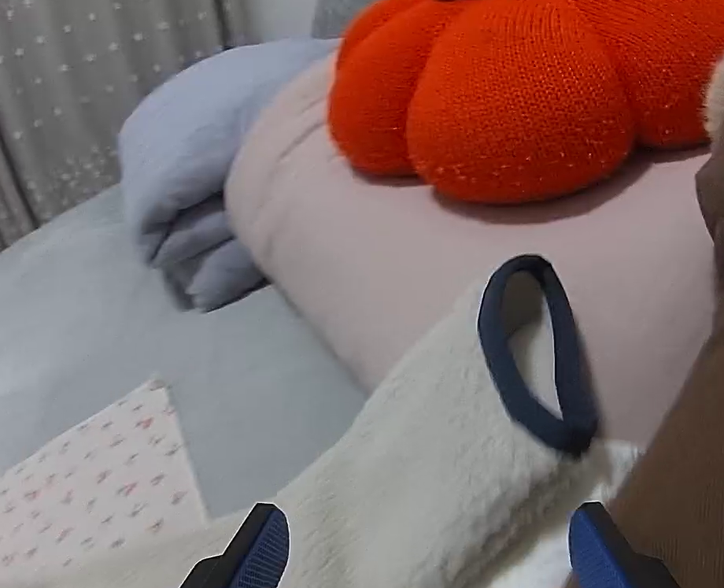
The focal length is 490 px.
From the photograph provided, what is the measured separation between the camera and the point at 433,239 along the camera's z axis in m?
0.294

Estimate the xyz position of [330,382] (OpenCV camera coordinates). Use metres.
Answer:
(-0.027, 0.075, 0.412)

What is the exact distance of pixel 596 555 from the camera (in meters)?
0.080

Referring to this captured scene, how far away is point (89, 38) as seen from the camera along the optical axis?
1601mm

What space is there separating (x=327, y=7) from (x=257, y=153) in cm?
102.0

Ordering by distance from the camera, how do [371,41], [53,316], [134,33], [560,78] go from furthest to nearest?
[134,33]
[53,316]
[371,41]
[560,78]

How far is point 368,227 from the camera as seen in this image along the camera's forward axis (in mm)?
343

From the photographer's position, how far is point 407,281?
0.297 meters

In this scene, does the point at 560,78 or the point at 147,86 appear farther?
the point at 147,86

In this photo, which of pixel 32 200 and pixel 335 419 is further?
pixel 32 200

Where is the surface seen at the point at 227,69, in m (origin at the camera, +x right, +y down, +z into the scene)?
(-0.244, -0.398, 0.770)

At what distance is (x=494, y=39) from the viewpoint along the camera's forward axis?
0.270 metres

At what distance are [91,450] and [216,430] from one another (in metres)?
0.138

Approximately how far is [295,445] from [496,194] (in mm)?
234

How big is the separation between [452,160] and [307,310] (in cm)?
18.5

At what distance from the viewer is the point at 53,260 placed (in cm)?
85.1

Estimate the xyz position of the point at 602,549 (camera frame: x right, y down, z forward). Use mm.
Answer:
(47, 50, 78)

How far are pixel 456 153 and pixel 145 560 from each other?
13.49 inches

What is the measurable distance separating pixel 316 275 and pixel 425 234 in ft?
0.383

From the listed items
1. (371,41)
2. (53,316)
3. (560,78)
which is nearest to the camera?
(560,78)

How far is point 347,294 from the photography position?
349mm

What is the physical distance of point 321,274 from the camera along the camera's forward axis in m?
0.383

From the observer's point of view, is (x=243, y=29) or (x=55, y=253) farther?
(x=243, y=29)
